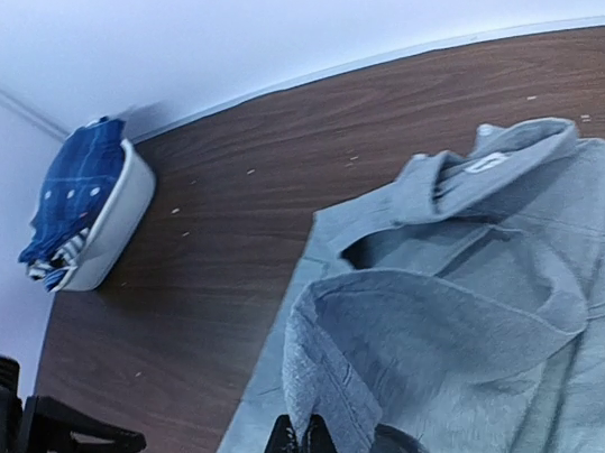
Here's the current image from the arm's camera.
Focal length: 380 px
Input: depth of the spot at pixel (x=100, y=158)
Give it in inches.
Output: That's 22.0 in.
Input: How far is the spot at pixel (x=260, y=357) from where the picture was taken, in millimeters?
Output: The camera is 357 mm from the spot at pixel (x=260, y=357).
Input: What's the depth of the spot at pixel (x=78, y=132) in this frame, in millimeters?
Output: It's about 624 mm away.
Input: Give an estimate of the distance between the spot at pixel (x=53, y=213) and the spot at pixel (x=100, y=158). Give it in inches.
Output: They're about 5.6 in apart.
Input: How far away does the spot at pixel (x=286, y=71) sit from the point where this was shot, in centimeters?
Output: It's about 52.8 cm away.
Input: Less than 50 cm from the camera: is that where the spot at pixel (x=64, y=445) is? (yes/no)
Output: Yes
